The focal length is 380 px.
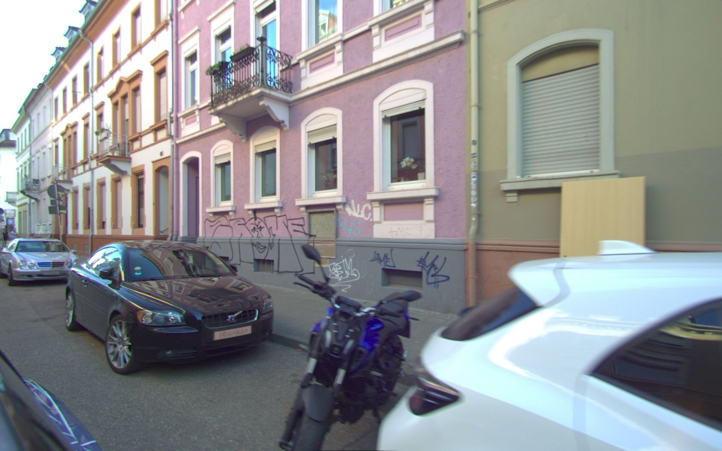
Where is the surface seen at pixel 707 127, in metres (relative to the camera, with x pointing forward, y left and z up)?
(4.03, -3.77, 1.00)

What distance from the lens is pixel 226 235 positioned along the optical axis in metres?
10.7

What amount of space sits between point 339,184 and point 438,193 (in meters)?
2.29

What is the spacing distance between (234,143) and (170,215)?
15.8 ft

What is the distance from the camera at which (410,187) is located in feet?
21.0

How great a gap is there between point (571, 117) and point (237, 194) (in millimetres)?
8109

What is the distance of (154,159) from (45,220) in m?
21.9

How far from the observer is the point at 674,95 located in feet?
13.8

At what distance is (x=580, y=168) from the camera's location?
4.98 meters

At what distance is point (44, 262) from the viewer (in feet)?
36.5

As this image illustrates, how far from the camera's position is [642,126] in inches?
173

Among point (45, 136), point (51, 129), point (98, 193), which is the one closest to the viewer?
point (98, 193)

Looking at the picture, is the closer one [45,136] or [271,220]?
[271,220]

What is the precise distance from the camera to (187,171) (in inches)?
506

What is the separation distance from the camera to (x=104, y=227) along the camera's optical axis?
18.9 m

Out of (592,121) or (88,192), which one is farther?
(88,192)

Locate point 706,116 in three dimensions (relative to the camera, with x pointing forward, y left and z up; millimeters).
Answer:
(4048, -3787, 1131)

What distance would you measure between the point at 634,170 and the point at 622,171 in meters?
0.14

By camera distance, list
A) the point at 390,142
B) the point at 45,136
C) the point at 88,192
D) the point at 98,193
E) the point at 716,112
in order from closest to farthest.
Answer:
the point at 716,112
the point at 390,142
the point at 98,193
the point at 88,192
the point at 45,136

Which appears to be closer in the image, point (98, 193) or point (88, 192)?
point (98, 193)

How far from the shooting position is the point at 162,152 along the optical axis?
1379cm

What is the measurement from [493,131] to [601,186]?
1.66 metres

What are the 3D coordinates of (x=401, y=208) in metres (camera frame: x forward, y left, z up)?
(6.74, -0.83, 0.27)
